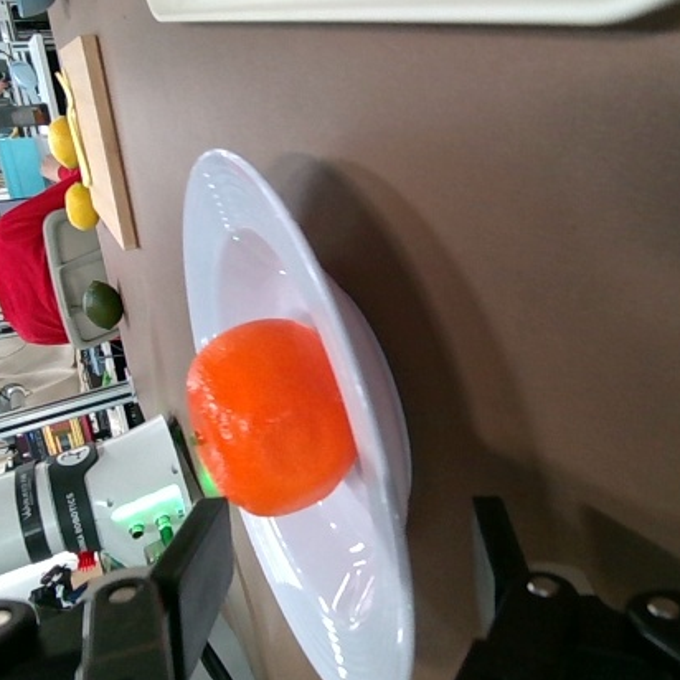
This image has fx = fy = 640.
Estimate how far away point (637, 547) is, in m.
0.137
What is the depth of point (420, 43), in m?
0.167
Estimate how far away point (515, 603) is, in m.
0.108
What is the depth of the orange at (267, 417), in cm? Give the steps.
True span ≈ 6.9 cm
Endpoints: (238, 327), (298, 508)
Apparent span = √((298 − 238)² + (508 − 327)²) = 191 px
Distance from the camera = focal length × true span / apparent span = 640 × 6.9 / 191 = 23.1 cm
